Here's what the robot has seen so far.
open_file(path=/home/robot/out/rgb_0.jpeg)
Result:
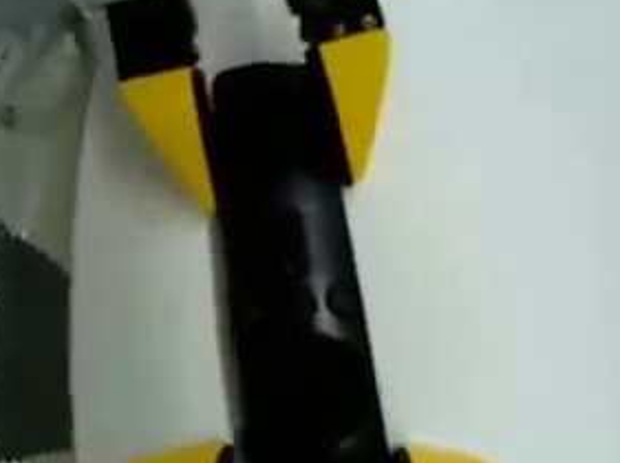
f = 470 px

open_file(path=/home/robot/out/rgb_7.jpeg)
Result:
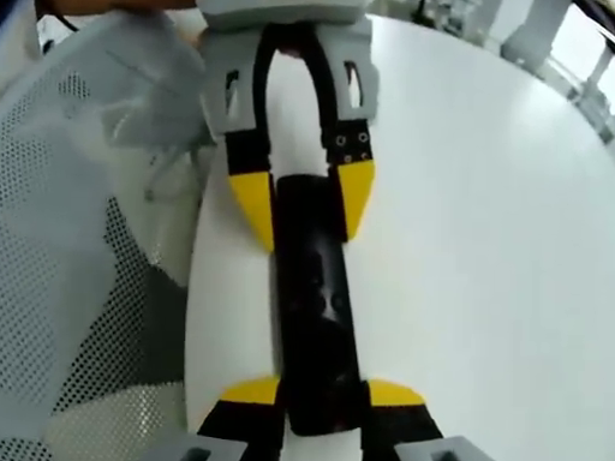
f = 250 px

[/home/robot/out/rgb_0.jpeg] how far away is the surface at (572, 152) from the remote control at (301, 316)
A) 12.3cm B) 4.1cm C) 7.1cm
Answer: A
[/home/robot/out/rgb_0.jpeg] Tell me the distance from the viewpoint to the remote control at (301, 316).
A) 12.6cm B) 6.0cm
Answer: A
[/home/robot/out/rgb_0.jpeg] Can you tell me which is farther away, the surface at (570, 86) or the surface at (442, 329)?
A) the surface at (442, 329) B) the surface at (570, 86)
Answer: B
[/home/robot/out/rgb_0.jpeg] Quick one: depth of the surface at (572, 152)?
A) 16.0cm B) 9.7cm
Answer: A
